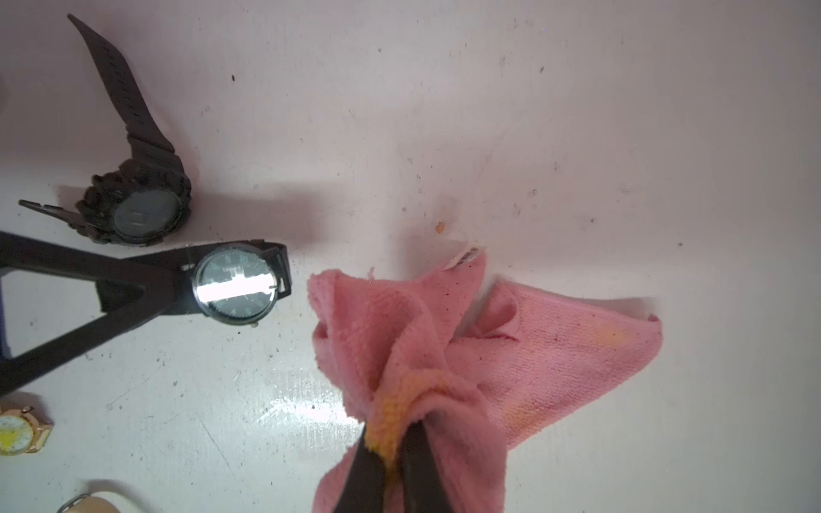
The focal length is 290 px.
What's the dial at (235, 278)'s width?
[A] 2.0 cm
[B] 4.0 cm
B
What is the Euclidean distance between the chunkier black watch at (132, 207) and the dial at (235, 278)?
[A] 30.4 cm
[B] 8.7 cm
[C] 16.2 cm
[D] 4.6 cm
B
